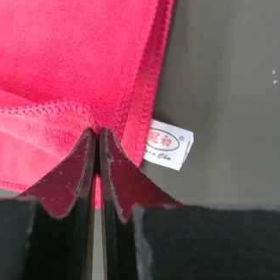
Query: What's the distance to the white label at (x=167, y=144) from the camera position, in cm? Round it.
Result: ~20 cm
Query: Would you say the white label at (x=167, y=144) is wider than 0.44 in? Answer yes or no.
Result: yes
